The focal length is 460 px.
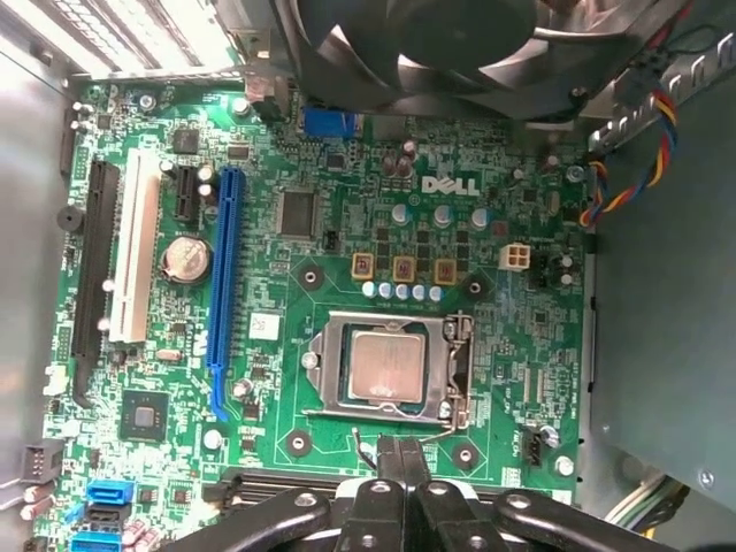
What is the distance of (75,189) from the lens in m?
0.214

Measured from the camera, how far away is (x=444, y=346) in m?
0.202

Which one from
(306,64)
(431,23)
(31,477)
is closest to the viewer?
(431,23)

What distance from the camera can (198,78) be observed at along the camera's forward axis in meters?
0.200

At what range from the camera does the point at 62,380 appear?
0.206 m

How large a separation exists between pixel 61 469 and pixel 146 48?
0.189 m

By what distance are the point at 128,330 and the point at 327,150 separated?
0.393ft

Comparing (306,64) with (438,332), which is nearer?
(306,64)

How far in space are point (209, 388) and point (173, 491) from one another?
50 mm

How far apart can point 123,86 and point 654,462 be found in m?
0.276

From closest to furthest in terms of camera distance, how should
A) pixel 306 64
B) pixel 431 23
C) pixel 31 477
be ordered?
pixel 431 23
pixel 306 64
pixel 31 477

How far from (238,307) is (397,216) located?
8.3 centimetres

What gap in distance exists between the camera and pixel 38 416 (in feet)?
0.681

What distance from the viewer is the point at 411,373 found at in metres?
0.198

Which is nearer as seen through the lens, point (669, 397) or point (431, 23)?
point (431, 23)

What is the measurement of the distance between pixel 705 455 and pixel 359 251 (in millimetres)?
144

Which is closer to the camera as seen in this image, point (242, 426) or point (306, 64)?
point (306, 64)

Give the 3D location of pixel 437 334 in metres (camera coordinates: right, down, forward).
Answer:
(0.030, 0.023, 0.201)

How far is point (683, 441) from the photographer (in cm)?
14.5

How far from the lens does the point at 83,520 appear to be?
20.4 centimetres

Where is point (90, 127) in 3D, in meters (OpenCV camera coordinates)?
(-0.133, -0.074, 0.216)

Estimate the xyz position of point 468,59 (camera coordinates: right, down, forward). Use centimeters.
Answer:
(2.7, -6.1, 12.4)

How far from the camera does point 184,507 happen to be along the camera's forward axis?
204 mm
